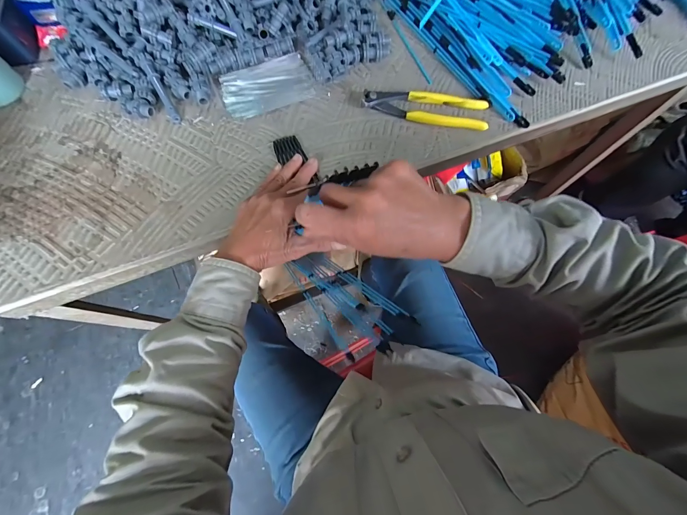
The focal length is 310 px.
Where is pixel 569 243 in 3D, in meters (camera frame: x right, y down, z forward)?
(0.174, -0.011, 0.234)

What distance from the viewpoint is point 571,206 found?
0.250 metres

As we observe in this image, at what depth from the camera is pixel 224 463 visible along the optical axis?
0.266 meters

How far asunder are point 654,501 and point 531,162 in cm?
123.0

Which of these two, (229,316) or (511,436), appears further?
(229,316)

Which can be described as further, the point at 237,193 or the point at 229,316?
the point at 237,193

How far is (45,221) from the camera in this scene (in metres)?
0.356

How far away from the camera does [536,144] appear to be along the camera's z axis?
3.585 feet

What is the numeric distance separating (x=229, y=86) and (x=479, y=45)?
34.8cm

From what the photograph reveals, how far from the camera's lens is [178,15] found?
39.9 centimetres

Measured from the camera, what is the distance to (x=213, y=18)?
0.403 m

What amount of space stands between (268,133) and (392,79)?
0.194 meters

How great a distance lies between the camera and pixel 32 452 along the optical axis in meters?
0.939

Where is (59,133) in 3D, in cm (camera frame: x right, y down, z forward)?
(-36.4, -15.9, 39.3)

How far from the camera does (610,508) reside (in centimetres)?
15.0

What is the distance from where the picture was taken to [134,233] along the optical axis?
35.4 centimetres

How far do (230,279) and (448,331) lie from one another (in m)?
0.360

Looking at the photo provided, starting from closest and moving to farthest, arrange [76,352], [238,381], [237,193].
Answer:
[237,193], [238,381], [76,352]

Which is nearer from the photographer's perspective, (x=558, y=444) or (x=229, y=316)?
(x=558, y=444)

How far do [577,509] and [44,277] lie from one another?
1.619 feet

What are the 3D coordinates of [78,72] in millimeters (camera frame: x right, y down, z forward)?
(-352, -246, 407)

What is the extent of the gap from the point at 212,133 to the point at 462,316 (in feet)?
1.573

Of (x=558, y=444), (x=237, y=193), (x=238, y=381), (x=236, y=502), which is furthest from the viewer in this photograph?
(x=236, y=502)
